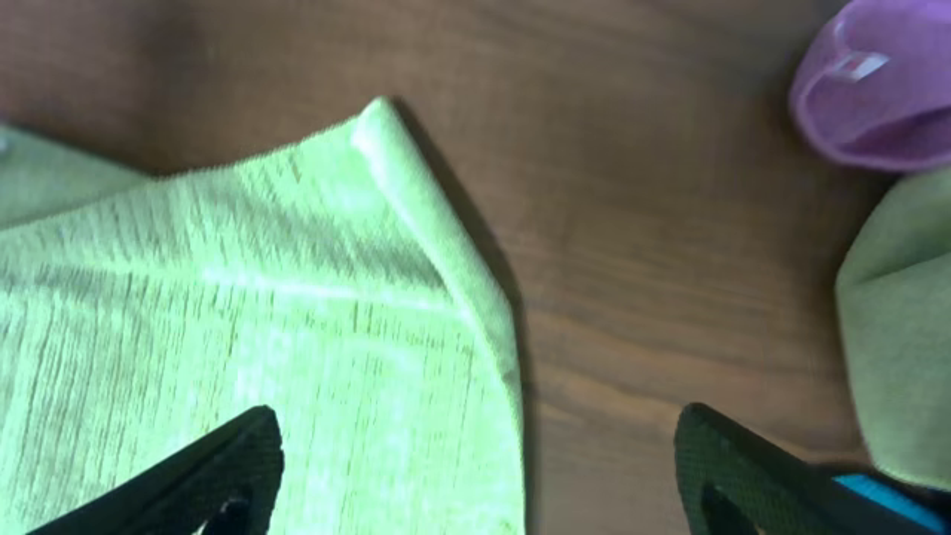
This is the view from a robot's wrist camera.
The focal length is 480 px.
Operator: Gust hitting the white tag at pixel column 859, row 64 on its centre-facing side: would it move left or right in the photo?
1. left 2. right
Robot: 2. right
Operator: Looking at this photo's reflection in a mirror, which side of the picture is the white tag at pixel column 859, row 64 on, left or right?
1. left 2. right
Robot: 1. left
